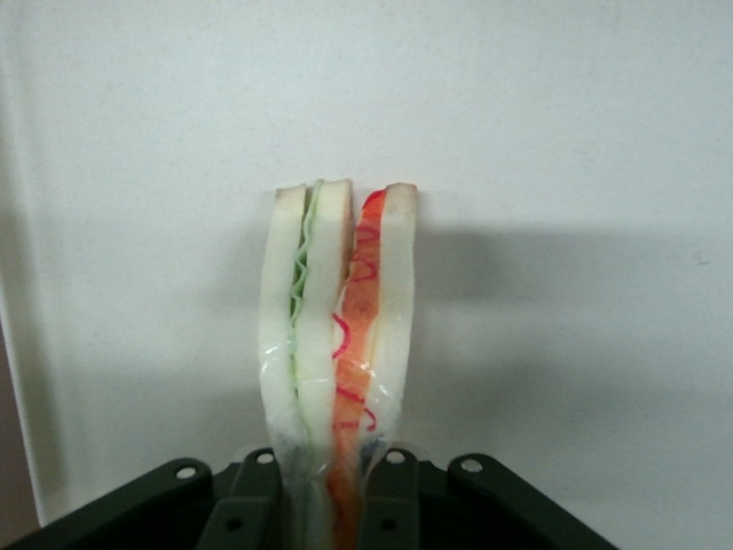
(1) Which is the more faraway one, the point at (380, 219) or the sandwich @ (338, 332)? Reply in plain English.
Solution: In this photo, of the point at (380, 219) and the sandwich @ (338, 332), the more distant one is the point at (380, 219).
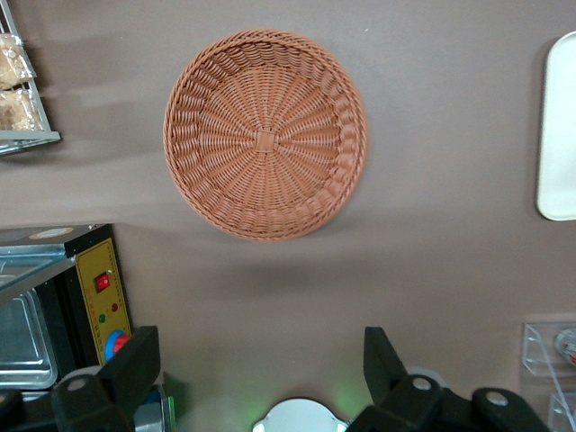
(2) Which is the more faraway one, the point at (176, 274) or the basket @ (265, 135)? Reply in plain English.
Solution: In this photo, of the point at (176, 274) and the basket @ (265, 135), the more distant one is the point at (176, 274).
